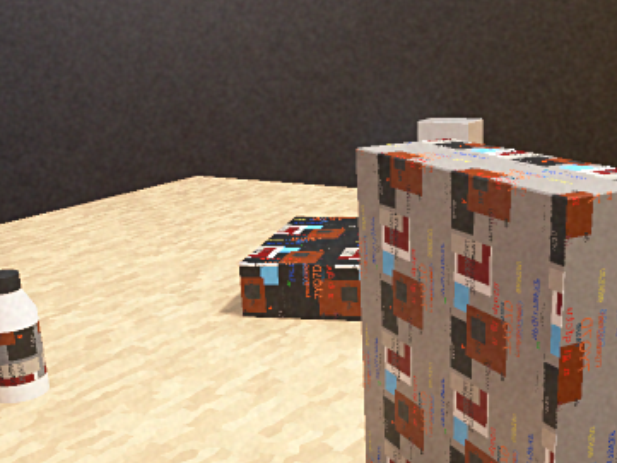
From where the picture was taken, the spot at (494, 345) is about 35.1 centimeters away.
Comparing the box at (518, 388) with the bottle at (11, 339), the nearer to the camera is the box.
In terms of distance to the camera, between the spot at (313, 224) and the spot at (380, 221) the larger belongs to the spot at (313, 224).
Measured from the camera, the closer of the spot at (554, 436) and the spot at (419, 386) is the spot at (554, 436).
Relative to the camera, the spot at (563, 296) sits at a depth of 30.7 centimeters.
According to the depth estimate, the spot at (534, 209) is 31.6 centimeters from the camera.
